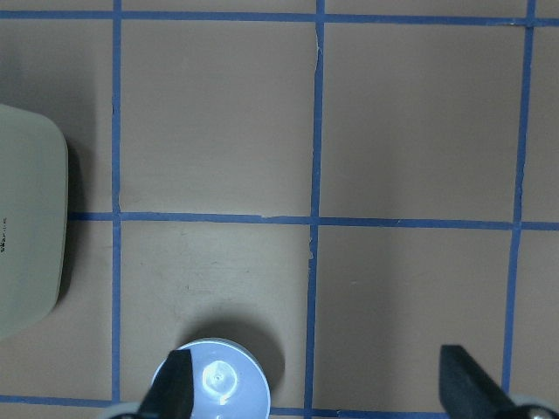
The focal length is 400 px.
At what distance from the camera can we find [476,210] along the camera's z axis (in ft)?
1.58

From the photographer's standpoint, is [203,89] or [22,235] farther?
[203,89]

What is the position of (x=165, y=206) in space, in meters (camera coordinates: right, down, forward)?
(-0.141, -0.006, 0.491)

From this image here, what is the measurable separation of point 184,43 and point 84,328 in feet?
1.21

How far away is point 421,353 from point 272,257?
21.7 centimetres

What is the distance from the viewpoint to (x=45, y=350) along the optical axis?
19.89 inches

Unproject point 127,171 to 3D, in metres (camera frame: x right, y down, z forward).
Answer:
(-0.187, -0.048, 0.490)

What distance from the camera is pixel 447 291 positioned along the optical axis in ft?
1.61

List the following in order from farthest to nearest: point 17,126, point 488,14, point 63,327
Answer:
point 63,327 > point 488,14 > point 17,126

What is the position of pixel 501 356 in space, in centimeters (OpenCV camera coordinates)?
(26.8, 17.8, 49.3)

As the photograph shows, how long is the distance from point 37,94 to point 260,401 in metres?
0.45

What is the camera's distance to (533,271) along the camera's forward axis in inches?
19.10

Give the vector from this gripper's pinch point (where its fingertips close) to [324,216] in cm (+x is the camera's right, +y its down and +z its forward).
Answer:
(3.9, -5.2, 32.7)

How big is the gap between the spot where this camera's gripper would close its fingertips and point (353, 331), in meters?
0.35

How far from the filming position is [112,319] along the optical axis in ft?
1.65

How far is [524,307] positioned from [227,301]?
36.0 cm

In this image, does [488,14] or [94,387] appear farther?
[94,387]

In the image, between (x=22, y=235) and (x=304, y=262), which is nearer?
(x=22, y=235)

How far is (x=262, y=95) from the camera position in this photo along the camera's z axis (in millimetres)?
481

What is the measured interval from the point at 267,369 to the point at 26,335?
0.999 feet

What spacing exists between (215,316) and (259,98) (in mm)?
271

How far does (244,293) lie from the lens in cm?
49.6

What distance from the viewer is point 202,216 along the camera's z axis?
19.32 inches

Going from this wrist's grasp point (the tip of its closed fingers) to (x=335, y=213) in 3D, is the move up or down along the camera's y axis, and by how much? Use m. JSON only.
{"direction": "up", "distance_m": 0.055}

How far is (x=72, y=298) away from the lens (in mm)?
500

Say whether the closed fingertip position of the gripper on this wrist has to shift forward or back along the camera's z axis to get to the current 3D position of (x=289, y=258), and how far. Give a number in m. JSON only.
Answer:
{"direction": "forward", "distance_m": 0.332}

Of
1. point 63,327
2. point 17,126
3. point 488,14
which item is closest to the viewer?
point 17,126
